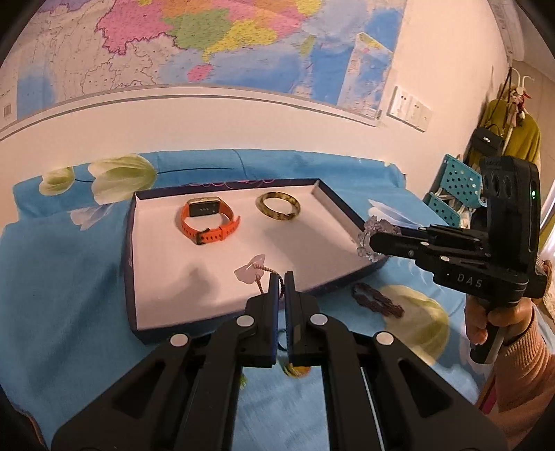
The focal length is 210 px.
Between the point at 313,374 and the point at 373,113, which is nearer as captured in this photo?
the point at 313,374

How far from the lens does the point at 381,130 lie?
1.597 feet

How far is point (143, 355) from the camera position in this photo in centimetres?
12.2

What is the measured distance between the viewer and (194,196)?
276mm

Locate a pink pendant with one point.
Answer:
[250, 272]

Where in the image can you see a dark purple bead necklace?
[376,300]

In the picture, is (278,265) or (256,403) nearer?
(256,403)

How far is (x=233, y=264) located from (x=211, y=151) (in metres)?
0.213

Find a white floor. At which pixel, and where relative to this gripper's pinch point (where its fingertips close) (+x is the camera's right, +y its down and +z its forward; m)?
[156,277], offset (-0.122, 0.019, 0.052)

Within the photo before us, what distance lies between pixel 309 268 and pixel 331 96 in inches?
13.42

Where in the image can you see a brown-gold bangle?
(278, 206)

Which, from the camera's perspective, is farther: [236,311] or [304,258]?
[304,258]

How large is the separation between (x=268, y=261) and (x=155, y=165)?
236mm

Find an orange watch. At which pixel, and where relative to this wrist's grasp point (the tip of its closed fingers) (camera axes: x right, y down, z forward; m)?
(208,222), offset (-0.090, -0.036, 0.131)

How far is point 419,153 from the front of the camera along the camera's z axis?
636 mm

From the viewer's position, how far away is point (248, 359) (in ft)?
0.217

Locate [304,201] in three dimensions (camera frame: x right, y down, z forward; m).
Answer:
(0.042, -0.036, 0.355)

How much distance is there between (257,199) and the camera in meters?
0.320

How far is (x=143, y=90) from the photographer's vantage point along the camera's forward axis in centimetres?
22.2

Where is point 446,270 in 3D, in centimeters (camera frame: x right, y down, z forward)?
(11.3, 3.1, 10.9)

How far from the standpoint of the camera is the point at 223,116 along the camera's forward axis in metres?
0.315

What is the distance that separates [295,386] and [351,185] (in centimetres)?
42.8

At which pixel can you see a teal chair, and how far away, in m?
(454,187), 0.746 m
